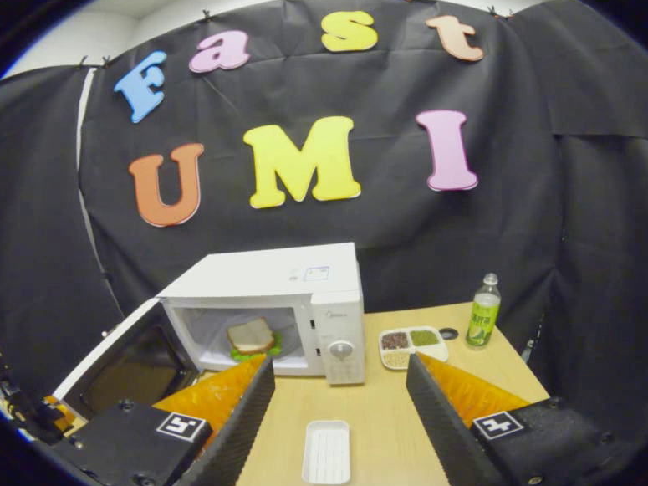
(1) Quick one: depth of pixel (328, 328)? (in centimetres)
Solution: around 43 centimetres
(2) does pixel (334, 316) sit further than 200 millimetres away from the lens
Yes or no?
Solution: yes
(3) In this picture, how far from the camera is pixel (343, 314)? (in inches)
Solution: around 17 inches
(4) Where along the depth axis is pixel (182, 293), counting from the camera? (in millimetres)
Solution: around 477 millimetres
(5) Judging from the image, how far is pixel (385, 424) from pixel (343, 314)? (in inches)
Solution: around 10 inches
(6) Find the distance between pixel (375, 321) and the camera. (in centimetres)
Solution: around 74 centimetres
